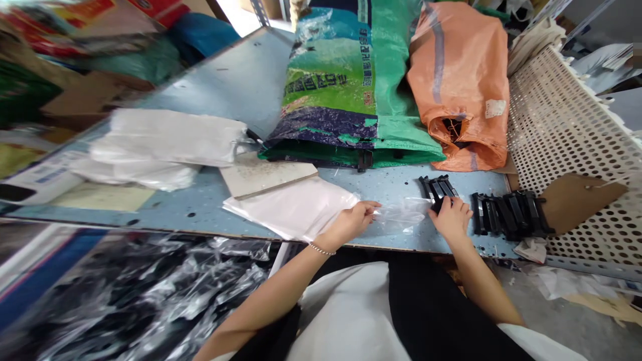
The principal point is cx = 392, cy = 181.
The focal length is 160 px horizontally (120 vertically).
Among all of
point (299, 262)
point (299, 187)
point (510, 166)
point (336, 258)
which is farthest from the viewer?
point (510, 166)

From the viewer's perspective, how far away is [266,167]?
1.378 ft

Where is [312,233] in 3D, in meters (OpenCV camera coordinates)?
(-0.191, 0.165, 0.376)

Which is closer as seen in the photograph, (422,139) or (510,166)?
(422,139)

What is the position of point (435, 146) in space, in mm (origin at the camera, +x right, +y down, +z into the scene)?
(132, -140, 486)

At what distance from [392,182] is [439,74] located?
498 mm

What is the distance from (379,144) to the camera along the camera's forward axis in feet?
1.39

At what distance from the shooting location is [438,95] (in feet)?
1.79

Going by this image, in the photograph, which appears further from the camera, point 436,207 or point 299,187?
point 436,207

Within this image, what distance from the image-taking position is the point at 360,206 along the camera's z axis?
303mm

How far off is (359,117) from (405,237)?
430 mm

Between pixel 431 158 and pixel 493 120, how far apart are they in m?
0.31

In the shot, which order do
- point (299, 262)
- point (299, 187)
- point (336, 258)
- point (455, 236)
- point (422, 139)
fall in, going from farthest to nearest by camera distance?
point (336, 258), point (422, 139), point (299, 187), point (455, 236), point (299, 262)

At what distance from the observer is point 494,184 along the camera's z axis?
59.2 centimetres

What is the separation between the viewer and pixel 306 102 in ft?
1.46

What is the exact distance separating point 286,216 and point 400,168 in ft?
1.17

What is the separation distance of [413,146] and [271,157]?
380 mm

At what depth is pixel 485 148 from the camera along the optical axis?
0.65 m

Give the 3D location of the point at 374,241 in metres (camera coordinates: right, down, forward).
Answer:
(-0.046, 0.205, 0.406)

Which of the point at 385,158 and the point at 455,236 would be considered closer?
the point at 455,236

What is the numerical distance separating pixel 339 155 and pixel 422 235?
0.39 m

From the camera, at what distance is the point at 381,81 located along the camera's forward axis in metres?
0.51

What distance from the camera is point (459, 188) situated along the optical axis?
22.07 inches
